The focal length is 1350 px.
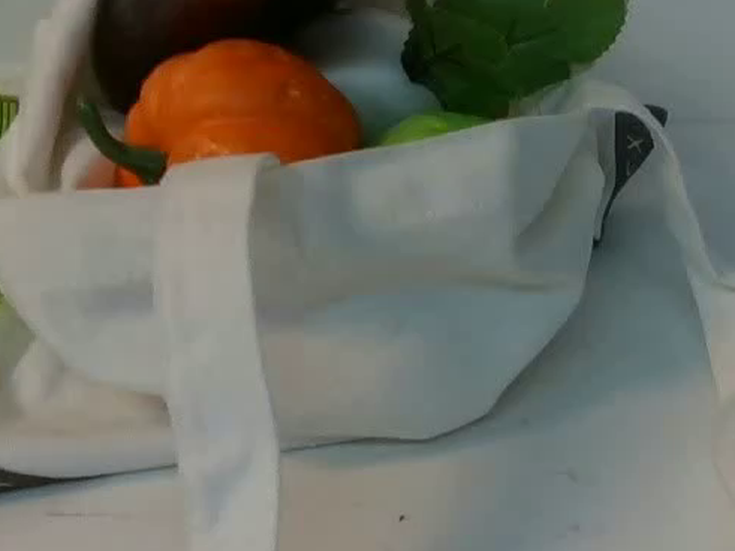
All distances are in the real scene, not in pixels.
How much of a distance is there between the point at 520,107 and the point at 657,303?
0.084 meters

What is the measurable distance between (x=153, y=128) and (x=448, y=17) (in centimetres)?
8.6

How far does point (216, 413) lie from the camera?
0.975 ft

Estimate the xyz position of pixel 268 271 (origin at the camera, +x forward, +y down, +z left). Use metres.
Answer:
(0.338, -0.001, 0.023)

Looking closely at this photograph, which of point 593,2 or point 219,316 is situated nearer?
point 219,316

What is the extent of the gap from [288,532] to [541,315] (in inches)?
3.61

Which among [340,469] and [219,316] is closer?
[219,316]

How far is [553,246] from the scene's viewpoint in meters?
0.370

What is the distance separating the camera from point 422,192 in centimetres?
34.3

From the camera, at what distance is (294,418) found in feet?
1.238

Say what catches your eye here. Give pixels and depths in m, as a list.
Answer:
- bag (380, 288): 0.358 m

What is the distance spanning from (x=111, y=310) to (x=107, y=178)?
4.5cm

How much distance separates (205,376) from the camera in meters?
0.299

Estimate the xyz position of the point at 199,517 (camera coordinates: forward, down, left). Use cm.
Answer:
(29.4, 5.1, 3.5)

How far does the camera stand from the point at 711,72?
1.814 ft

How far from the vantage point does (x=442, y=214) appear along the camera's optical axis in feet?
1.132

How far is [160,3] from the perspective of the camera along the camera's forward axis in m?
0.389

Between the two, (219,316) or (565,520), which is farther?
(565,520)
